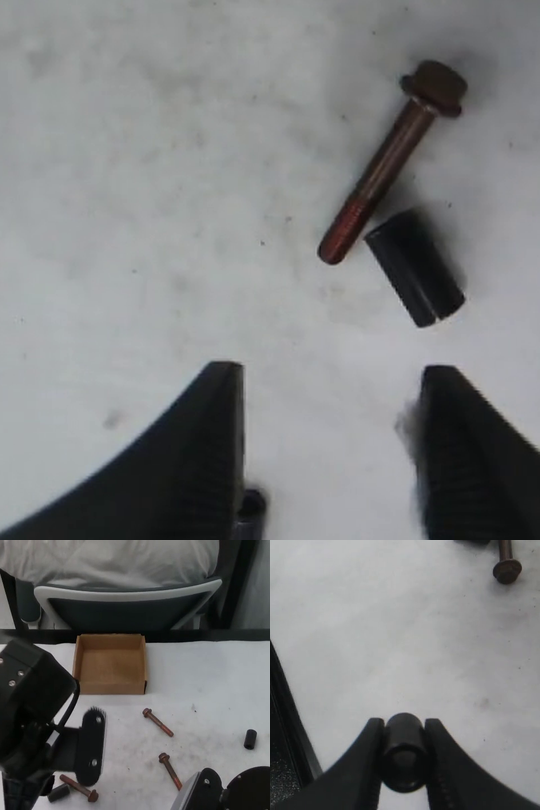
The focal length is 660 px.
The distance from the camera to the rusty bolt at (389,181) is 8 in.
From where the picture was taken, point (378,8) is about 7 in away.
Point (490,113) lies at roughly 7 in from the camera.
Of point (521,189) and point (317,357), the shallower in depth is point (521,189).
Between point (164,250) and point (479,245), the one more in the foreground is point (479,245).
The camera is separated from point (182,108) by 9 in.
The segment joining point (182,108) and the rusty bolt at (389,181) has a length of 3 in.
